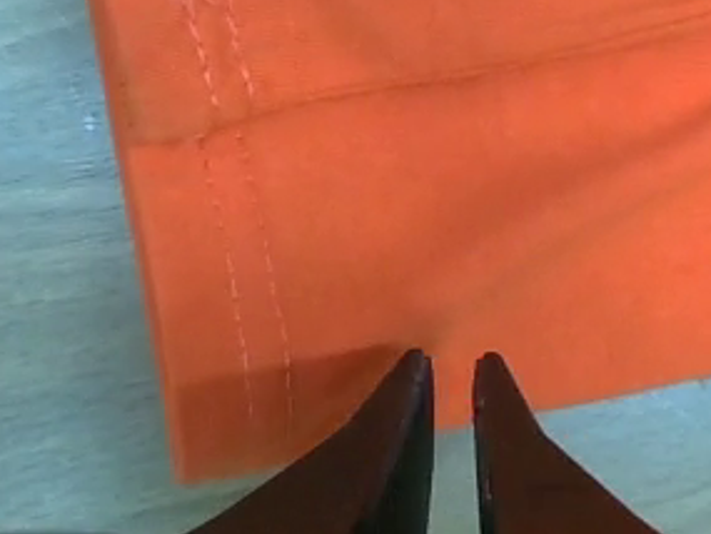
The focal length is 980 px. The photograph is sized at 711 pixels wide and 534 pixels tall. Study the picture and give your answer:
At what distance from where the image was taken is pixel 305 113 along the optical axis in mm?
159

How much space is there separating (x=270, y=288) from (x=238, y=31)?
0.137ft

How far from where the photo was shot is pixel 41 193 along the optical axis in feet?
0.547

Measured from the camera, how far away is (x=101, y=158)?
0.167 m

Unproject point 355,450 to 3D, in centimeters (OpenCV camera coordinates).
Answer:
(0.0, 1.9, 10.4)

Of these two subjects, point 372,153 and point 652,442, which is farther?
point 652,442

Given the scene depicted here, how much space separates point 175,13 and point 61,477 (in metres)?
0.083

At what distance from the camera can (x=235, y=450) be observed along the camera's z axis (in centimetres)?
17.0

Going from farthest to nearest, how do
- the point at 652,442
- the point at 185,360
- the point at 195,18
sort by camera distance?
the point at 652,442 → the point at 185,360 → the point at 195,18

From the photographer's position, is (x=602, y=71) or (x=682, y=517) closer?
(x=602, y=71)

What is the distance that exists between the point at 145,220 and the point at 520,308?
6.5cm

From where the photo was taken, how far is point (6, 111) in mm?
164

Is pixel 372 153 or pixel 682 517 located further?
pixel 682 517

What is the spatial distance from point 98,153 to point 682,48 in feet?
0.333

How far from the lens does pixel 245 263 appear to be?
0.532 feet

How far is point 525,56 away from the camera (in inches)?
6.30

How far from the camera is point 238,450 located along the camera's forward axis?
17.0 centimetres

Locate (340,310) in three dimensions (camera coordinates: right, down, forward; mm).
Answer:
(-2, 7, 167)

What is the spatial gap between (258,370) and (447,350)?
3.3 cm

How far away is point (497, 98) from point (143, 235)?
6.2 centimetres

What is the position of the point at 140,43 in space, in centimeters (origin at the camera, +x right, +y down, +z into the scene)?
(-3.0, -3.2, 14.2)

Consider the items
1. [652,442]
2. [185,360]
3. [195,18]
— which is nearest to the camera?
[195,18]

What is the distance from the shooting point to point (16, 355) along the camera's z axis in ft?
0.562
